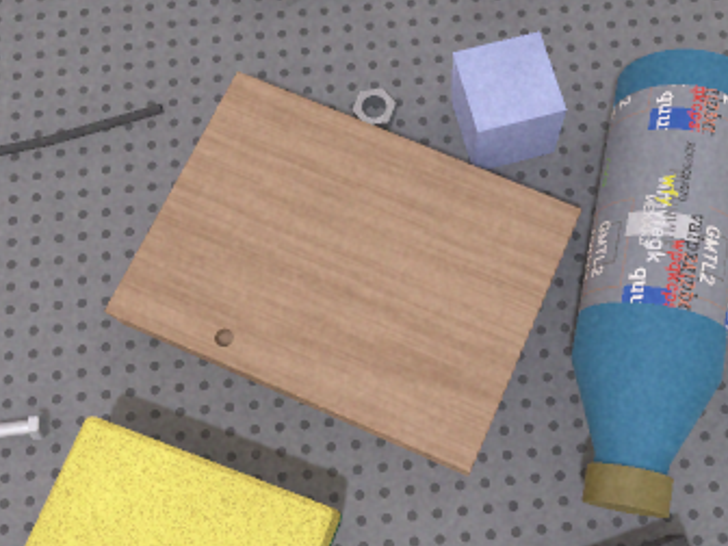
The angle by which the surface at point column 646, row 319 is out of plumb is 74 degrees.
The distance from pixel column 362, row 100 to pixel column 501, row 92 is 0.063 metres.
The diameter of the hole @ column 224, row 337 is 0.007 metres.
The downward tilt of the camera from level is 71 degrees.
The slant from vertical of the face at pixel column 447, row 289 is 90 degrees.
